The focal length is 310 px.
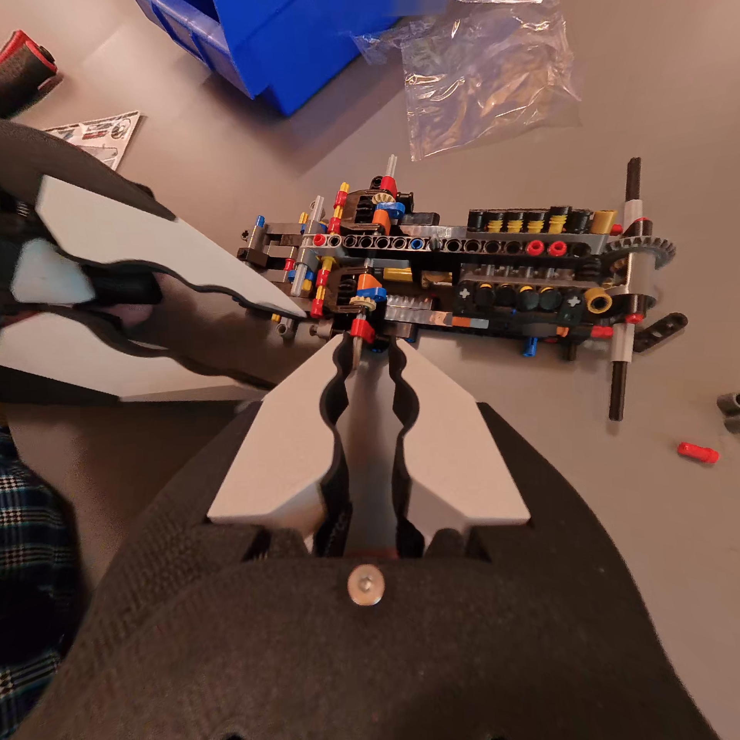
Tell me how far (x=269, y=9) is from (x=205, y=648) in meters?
0.292

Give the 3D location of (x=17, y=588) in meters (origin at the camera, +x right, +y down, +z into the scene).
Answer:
(-0.162, 0.100, 0.143)

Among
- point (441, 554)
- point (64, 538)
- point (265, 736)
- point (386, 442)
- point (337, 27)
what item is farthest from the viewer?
point (337, 27)

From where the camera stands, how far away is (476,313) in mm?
133

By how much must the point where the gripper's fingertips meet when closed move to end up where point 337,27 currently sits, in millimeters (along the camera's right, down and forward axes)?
(-23, -222, 63)

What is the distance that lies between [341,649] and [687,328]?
17.6cm

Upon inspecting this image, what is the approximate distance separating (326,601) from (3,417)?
0.322 m

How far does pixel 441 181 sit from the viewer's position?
0.615ft

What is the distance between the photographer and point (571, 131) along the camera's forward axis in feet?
0.574

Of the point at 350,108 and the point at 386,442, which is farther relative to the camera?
the point at 350,108

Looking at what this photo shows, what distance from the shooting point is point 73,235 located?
0.376ft

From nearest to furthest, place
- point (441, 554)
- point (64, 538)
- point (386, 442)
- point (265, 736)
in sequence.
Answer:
point (265, 736)
point (441, 554)
point (386, 442)
point (64, 538)

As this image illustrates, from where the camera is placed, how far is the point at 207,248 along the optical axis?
5.13 inches

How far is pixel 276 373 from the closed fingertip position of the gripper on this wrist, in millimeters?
62

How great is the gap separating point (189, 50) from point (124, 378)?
0.945 ft

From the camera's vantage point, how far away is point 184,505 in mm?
65

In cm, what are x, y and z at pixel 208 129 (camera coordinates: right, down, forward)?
(-13.6, -20.3, 26.2)

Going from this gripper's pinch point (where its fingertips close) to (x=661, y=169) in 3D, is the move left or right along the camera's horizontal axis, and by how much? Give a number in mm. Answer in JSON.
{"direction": "right", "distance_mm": 146}

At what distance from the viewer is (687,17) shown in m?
0.176

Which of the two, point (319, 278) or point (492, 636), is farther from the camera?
point (319, 278)

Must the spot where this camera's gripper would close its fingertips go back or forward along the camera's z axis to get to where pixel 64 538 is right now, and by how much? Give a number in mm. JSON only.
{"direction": "forward", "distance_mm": 20}

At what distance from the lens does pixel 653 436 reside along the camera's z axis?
0.412ft

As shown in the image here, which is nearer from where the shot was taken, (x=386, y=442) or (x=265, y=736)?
(x=265, y=736)

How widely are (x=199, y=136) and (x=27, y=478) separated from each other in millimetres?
277

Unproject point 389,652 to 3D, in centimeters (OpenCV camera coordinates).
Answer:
(0.3, 3.9, 4.3)

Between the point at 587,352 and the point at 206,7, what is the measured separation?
445 mm

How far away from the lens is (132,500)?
0.582 feet
